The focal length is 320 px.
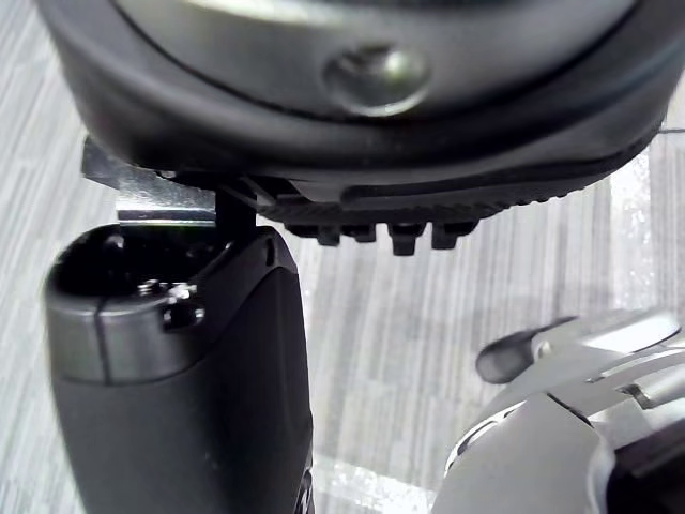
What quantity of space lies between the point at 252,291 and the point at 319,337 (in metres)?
0.607

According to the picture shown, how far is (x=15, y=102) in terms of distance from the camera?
1040mm

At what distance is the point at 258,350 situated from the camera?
6.9 centimetres

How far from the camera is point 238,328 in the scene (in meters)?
0.063

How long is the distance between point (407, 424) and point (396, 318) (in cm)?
19.2

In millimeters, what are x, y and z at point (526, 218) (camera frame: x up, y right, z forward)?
(75, 308, 561)

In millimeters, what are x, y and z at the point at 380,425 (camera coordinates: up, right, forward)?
(-306, 60, 607)

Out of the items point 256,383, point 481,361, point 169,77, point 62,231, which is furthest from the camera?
point 62,231

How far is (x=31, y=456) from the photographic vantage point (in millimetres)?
932

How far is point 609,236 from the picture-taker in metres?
0.533

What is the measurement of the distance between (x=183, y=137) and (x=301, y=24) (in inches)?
1.00

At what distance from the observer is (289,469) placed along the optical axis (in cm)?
7.8

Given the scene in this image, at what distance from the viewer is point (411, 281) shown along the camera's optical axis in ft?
1.978

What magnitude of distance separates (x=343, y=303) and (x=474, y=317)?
0.804 ft

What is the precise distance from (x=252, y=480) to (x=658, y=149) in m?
0.731

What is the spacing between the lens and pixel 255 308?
0.227ft

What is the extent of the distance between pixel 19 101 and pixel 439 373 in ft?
4.950

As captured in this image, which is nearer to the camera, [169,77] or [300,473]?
[169,77]

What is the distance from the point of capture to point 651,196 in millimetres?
520

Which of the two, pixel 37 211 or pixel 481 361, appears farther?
pixel 37 211

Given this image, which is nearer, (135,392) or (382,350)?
(135,392)

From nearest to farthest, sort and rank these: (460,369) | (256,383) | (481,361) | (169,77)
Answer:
1. (169,77)
2. (256,383)
3. (481,361)
4. (460,369)

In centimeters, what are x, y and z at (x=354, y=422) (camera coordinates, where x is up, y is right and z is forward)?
(-30.8, 1.2, 62.3)
